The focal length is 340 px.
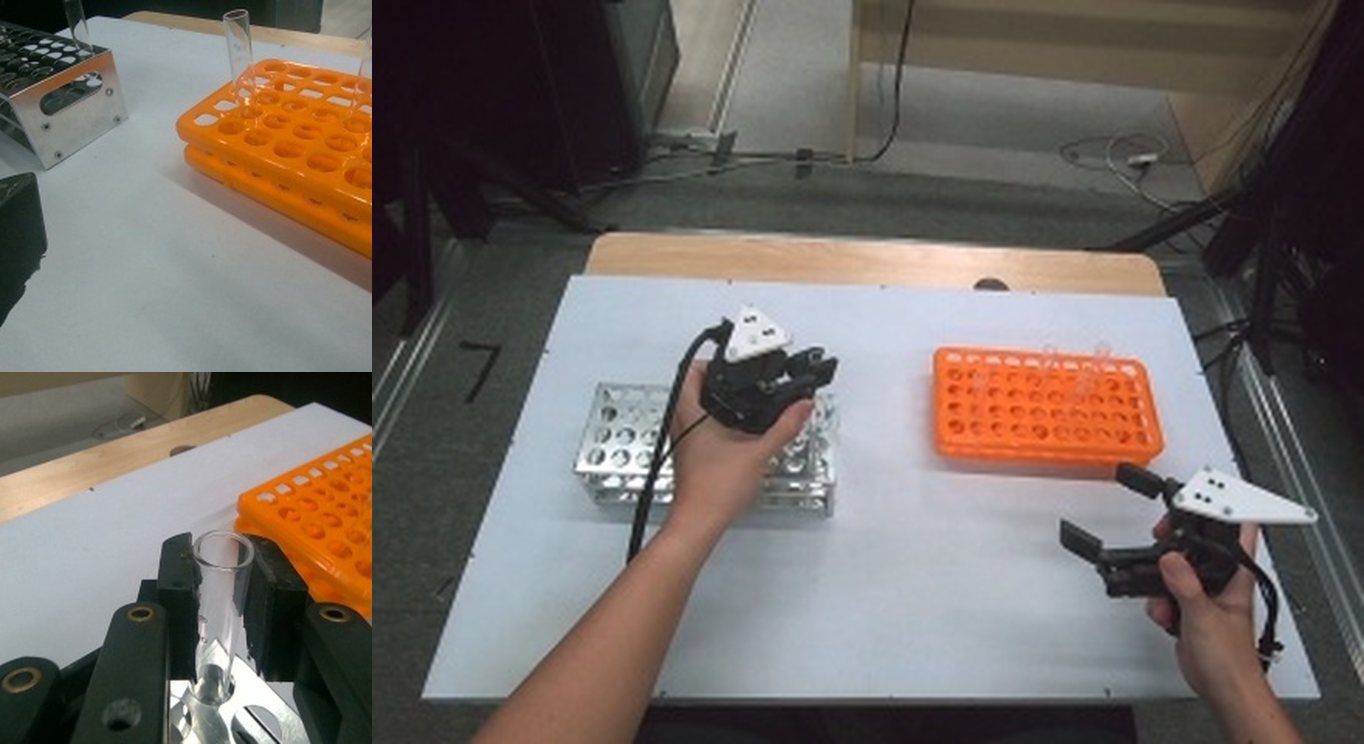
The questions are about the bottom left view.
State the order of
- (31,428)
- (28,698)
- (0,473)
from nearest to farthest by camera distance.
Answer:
1. (28,698)
2. (0,473)
3. (31,428)

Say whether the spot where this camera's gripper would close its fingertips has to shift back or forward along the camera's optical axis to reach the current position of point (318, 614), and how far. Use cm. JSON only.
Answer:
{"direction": "back", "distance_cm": 3.9}

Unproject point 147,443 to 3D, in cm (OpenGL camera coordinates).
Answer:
(-5.0, 15.1, -44.5)

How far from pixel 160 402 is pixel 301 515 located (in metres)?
1.831

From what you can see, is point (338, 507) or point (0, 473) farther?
point (0, 473)

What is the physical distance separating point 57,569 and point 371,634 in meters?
0.239

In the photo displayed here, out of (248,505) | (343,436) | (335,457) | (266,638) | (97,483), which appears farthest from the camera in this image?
(343,436)

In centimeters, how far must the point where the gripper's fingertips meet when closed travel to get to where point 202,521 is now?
20.5

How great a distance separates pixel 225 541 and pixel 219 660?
3.5 centimetres

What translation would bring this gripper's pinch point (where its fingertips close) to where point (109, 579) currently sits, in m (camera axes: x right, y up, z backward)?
(-0.068, -0.014, -0.148)

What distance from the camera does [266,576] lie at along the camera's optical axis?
0.271 feet

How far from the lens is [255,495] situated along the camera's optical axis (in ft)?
0.867

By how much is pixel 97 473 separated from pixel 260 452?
0.198 meters

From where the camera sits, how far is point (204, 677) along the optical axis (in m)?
0.099

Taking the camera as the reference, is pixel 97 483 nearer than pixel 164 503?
No

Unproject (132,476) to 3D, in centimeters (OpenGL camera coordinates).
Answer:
(-5.7, 8.6, -35.6)

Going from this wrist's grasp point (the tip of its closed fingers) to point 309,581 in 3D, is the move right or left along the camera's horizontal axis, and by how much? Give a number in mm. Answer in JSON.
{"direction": "right", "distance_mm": 80}

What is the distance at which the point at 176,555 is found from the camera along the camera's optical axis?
3.62 inches

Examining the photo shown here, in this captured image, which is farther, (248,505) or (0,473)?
(0,473)

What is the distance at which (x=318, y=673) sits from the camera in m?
0.072

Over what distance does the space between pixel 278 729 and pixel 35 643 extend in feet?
0.533

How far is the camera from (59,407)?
1.929m

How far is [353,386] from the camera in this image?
1039 mm

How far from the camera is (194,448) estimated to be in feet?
1.326

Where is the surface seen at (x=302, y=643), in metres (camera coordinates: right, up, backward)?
(0.027, -0.020, -0.077)

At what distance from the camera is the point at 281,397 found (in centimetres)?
125.7

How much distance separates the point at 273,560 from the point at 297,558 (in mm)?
162
